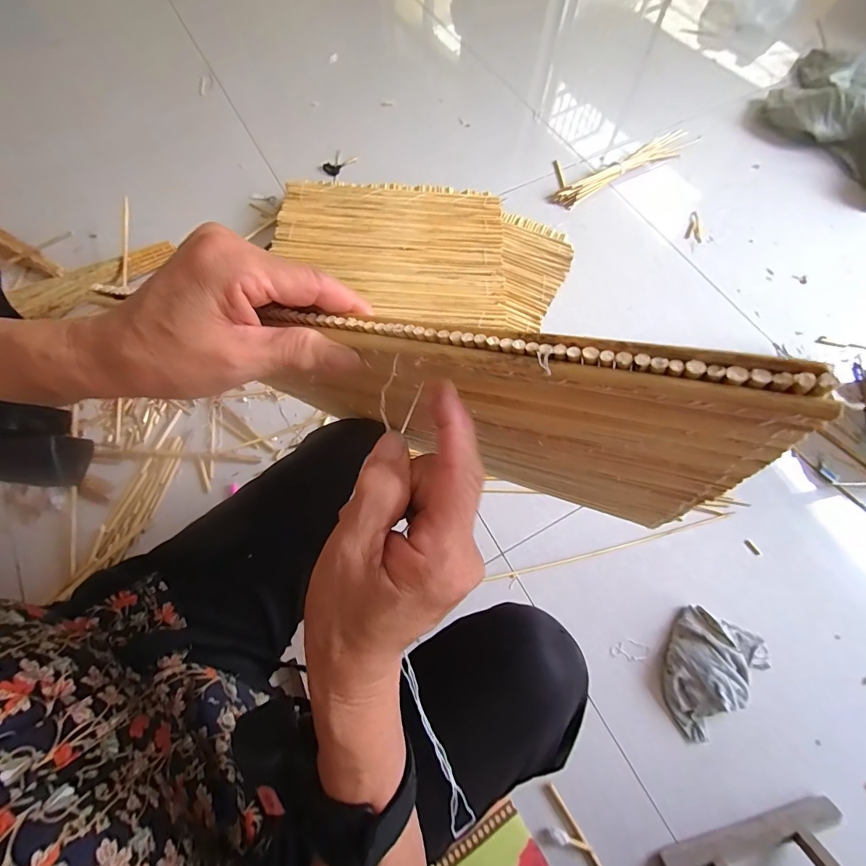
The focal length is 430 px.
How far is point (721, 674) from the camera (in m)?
0.70
